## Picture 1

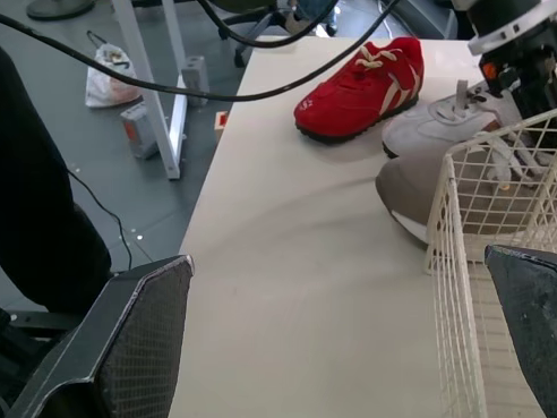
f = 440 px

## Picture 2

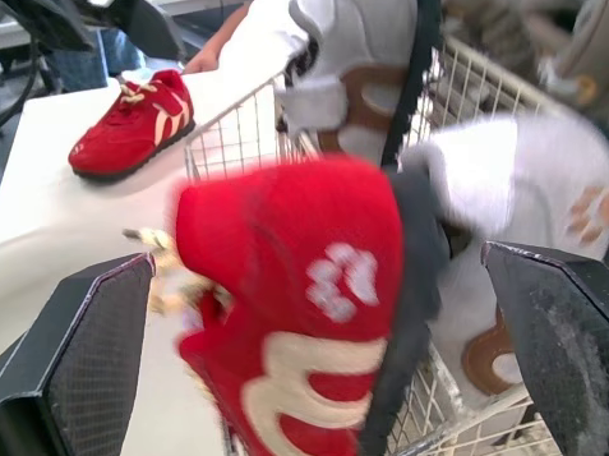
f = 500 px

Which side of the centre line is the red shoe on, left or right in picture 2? Left
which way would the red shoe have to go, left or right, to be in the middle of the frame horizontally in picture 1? Left
